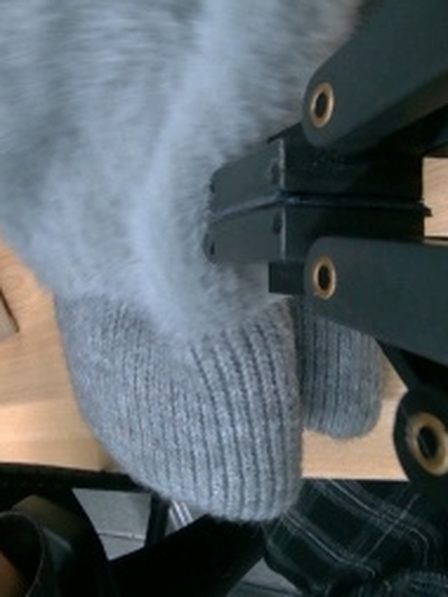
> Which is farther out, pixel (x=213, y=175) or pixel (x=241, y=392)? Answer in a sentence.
Between pixel (x=213, y=175) and pixel (x=241, y=392), the greater distance from the camera belongs to pixel (x=241, y=392).
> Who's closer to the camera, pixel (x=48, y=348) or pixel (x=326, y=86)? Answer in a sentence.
Of pixel (x=326, y=86) and pixel (x=48, y=348), the one nearer the lens is pixel (x=326, y=86).
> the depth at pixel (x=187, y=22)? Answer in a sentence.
Pixel (x=187, y=22) has a depth from the camera of 0.111 m.
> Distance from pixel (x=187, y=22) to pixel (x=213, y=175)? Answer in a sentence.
Measured point to point, pixel (x=213, y=175) and pixel (x=187, y=22) are 0.038 m apart.
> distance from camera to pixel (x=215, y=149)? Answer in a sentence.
Measured from the camera, pixel (x=215, y=149) is 0.110 m away.
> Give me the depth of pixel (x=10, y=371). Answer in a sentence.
Relative to the camera, pixel (x=10, y=371) sits at a depth of 0.340 m.
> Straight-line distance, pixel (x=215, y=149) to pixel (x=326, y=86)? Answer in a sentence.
Pixel (x=326, y=86) lies at a distance from pixel (x=215, y=149) of about 0.047 m.
